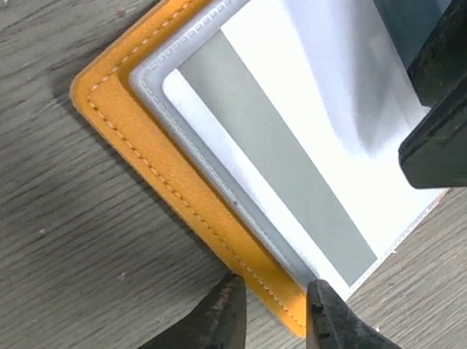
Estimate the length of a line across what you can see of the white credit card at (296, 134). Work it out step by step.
True size ~ 5.9 cm
Edge pixels: (224, 196), (396, 50)
Apparent size = sqrt((396 - 224)**2 + (196 - 50)**2) = 226 px
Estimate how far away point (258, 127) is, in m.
0.122
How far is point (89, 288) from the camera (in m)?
0.129
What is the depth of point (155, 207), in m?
0.129
